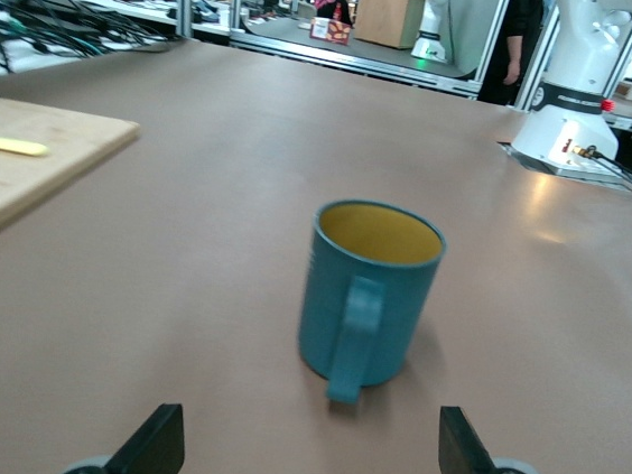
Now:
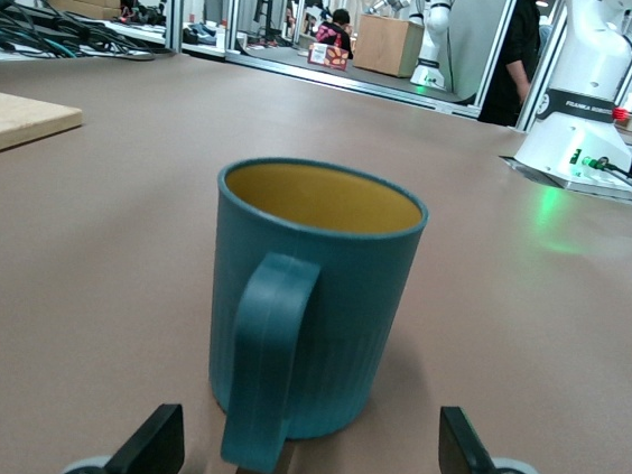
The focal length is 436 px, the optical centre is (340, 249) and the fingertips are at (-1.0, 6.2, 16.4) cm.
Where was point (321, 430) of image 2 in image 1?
[376, 380]
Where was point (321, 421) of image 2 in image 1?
[378, 374]
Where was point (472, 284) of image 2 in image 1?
[473, 271]
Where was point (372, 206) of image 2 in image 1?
[409, 237]
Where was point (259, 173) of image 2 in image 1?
[337, 214]
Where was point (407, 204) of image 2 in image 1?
[432, 235]
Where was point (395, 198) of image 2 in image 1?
[424, 231]
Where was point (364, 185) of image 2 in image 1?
[403, 219]
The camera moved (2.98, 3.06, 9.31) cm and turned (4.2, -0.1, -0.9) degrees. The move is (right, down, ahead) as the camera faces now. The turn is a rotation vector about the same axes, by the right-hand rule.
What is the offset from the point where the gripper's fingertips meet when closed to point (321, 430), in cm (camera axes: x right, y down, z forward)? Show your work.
Match in image 1: (376, 380)
Lens distortion: small
Without the rotation = (376, 380) rotated by (-4.2, 0.1, 0.9) degrees = (375, 416)
Parallax in x = 375 - 321 = 54 px
Pixels from centre = 375 - 340 = 35 px
Depth = (focal length · move right - pixels from centre · move ahead) / parallax = (436 · 2.98 - 35 · 9.31) / 54 = (1299.28 - 325.85) / 54 = 973.43 / 54 = 18.0 cm
Right of the camera = (x - centre x) · depth / focal length = (321 - 340) · 18.0 / 436 = -0.8 cm
Down from the camera = (y - centre y) · depth / focal length = (430 - 249) · 18.0 / 436 = 7.5 cm
From the fingertips = (right, down, depth) - fingertips = (-0.8, 7.5, 18.0) - (-1.0, 6.2, 16.4) = (0.2, 1.3, 1.6) cm
If I closed now, would that point be between the fingertips? maybe
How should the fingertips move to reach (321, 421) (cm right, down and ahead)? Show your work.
Match in image 1: (378, 374)
Lens distortion: small
Without the rotation = (378, 374) rotated by (-4.2, 0.1, 0.9) degrees = (377, 410)
Parallax in x = 377 - 321 = 56 px
Pixels from centre = 377 - 340 = 37 px
Depth = (focal length · move right - pixels from centre · move ahead) / parallax = (436 · 2.98 - 37 · 9.31) / 56 = (1299.28 - 344.47) / 56 = 954.81 / 56 = 17.1 cm
Right of the camera = (x - centre x) · depth / focal length = (321 - 340) · 17.1 / 436 = -0.7 cm
Down from the camera = (y - centre y) · depth / focal length = (421 - 249) · 17.1 / 436 = 6.7 cm
From the fingertips = (right, down, depth) - fingertips = (-0.7, 6.7, 17.1) - (-1.0, 6.2, 16.4) = (0.3, 0.5, 0.7) cm
If I closed now, would that point be between the fingertips? maybe
